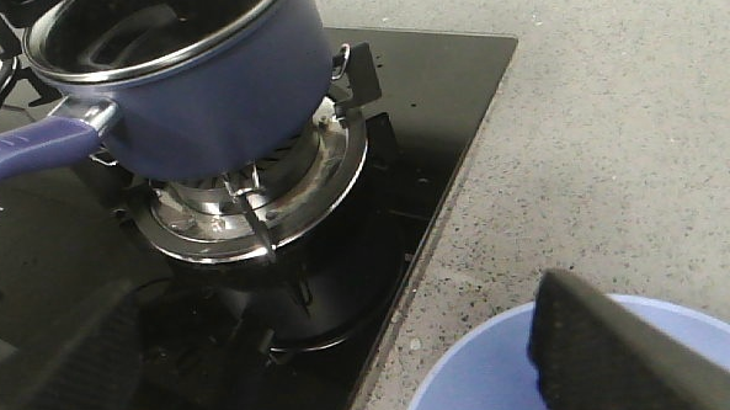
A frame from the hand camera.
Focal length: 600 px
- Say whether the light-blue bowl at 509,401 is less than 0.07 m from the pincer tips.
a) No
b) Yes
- a)
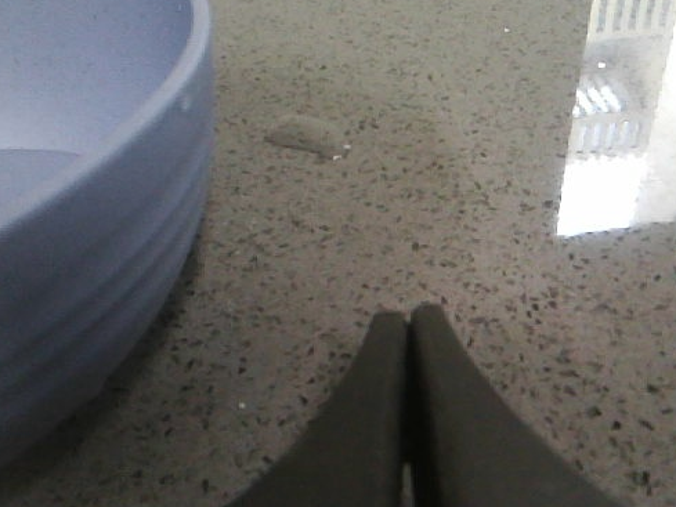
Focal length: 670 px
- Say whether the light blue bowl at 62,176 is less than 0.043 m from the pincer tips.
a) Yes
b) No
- b)
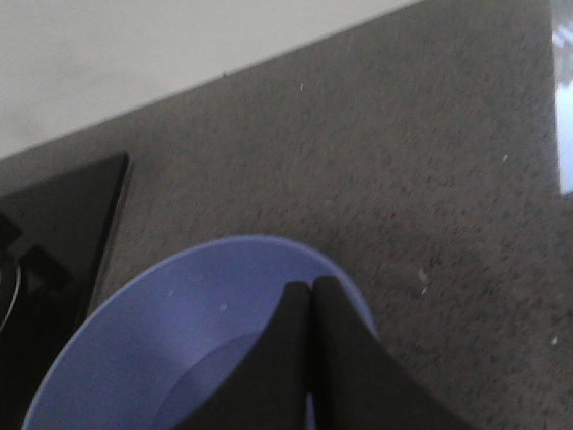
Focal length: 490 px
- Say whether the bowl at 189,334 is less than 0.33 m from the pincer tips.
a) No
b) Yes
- b)
